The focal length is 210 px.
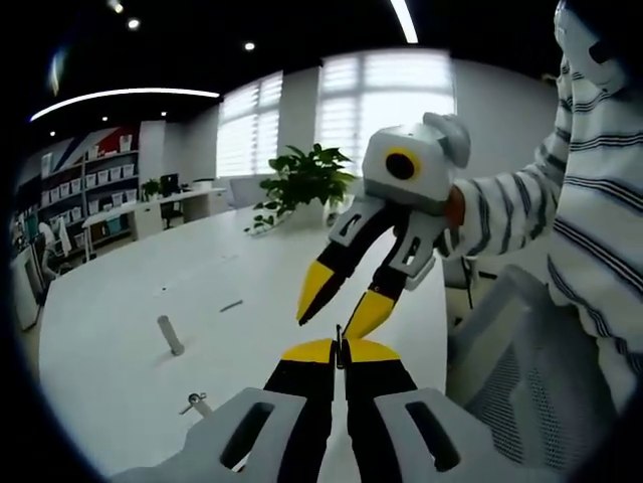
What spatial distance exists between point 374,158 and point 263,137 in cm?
348.9

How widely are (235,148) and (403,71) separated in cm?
304.4

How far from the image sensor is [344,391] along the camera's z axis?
21.8cm

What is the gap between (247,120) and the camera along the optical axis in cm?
302.1

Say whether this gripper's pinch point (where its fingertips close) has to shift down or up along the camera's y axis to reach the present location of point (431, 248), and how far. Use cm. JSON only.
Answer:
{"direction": "up", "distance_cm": 5.7}

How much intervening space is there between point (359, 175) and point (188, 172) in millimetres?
4385

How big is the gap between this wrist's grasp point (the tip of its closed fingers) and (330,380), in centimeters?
4.4

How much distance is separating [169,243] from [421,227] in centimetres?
88.3

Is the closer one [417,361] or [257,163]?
[417,361]

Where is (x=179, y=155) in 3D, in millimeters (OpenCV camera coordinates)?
(-3953, -2281, 3927)

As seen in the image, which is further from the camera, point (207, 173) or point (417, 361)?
point (207, 173)

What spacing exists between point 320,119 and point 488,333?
9.388ft

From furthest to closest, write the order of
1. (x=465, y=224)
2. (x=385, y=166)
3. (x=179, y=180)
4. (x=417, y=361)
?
(x=179, y=180) > (x=417, y=361) > (x=465, y=224) > (x=385, y=166)

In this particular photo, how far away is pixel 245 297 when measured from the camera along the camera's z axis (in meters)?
0.398

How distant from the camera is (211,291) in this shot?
0.403m

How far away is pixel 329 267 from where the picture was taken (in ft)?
0.534

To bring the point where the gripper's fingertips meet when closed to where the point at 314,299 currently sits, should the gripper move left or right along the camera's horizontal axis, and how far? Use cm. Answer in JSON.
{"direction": "left", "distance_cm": 1.9}

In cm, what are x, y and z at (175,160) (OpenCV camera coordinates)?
(-399.7, -212.4, 385.3)

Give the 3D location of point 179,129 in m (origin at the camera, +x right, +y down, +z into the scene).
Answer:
(-3.986, -2.965, 3.696)

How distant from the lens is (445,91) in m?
1.687

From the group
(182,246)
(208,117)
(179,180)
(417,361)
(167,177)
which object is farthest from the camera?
(179,180)

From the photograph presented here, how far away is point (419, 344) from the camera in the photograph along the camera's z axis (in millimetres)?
295

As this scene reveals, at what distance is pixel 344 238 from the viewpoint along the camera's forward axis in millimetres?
173

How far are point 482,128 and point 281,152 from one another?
260.5 cm

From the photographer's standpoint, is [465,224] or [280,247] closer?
[465,224]

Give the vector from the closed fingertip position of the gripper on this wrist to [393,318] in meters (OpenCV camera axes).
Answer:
(0.100, 0.072, 0.244)

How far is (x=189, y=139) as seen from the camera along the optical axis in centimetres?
386.1
